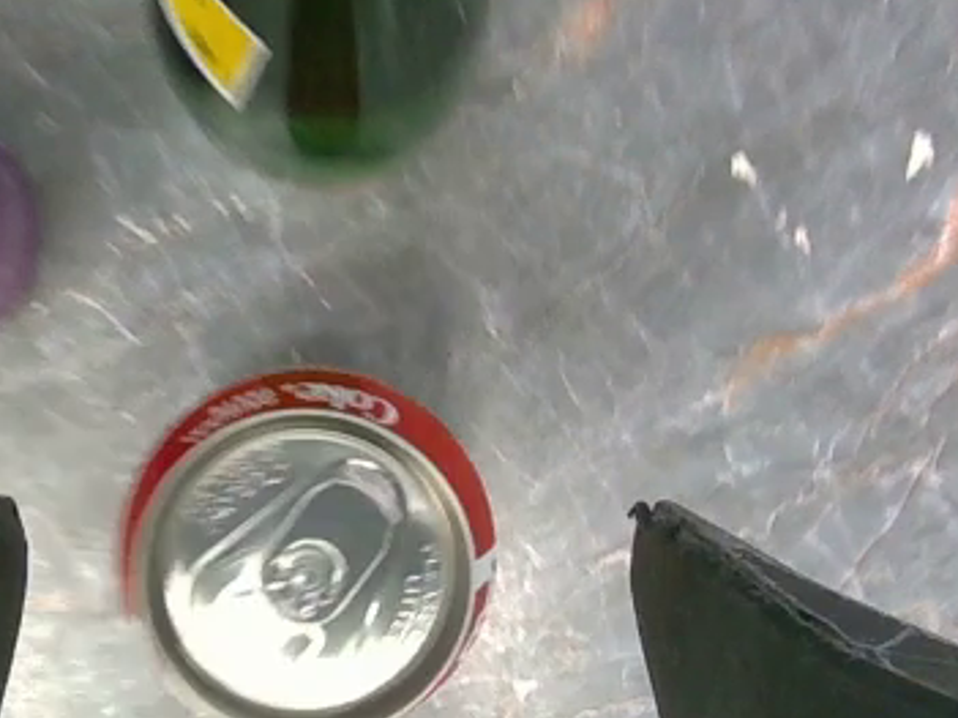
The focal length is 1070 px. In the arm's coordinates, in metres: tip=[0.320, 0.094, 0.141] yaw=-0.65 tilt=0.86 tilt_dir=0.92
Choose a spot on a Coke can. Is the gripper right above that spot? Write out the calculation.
Coke can: pixel (304, 533)
Going straight down, the gripper lands at: (326, 525)
Offset right in the image ≈ -0.003 m
Offset up in the image ≈ -0.001 m
Image right, in the arm's axes = (cos(yaw), sin(yaw)) = (cos(-0.65), sin(-0.65)) = (0.796, -0.605)
Image up, in the arm's axes = (-sin(yaw), cos(yaw)) = (0.605, 0.796)
Move = offset right × image right + offset up × image up = -0.003 × (0.796, -0.605) + (-0.001) × (0.605, 0.796) = (-0.003, 0.001) m
New position = tip + move = (0.320, 0.094) + (-0.003, 0.001) = (0.317, 0.095) m
Distance to move = √((-0.003)² + 0.001²) = 0.003 m
Lined up (within 0.02 m)? 0.003 < 0.02, so yes
